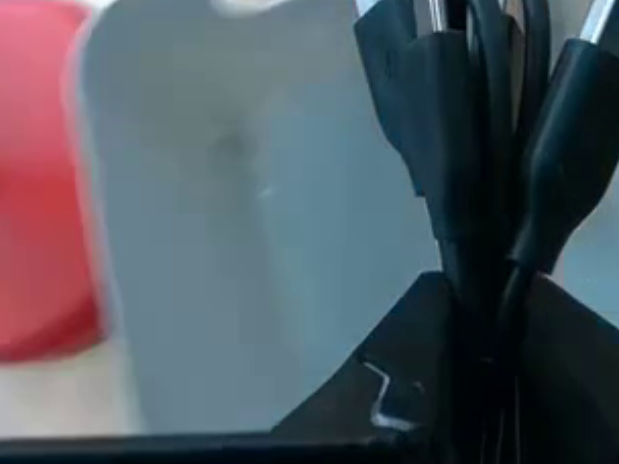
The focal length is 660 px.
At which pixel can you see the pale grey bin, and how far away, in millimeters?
(253, 210), 244 millimeters

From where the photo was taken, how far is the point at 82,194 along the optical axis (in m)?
0.253

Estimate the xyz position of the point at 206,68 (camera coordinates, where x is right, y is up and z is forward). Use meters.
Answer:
(-0.033, 0.054, 0.225)

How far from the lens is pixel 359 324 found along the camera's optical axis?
0.228 meters

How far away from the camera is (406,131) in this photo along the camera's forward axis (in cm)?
9.8

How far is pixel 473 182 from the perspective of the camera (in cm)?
9.0

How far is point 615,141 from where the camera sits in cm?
9.0

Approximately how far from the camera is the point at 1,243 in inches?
10.45

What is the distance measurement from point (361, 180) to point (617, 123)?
0.145 metres

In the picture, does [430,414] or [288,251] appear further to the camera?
[288,251]

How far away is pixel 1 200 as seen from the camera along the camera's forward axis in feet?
0.873

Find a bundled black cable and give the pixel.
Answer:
(485, 49)

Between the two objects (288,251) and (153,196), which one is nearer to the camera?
(153,196)

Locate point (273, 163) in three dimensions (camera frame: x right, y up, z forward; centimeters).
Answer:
(-1.2, 2.5, 24.6)

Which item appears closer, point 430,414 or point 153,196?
point 430,414

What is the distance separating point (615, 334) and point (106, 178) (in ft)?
0.527

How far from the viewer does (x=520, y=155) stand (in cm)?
9.5

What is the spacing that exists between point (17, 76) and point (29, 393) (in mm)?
125

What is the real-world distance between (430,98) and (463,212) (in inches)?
0.68
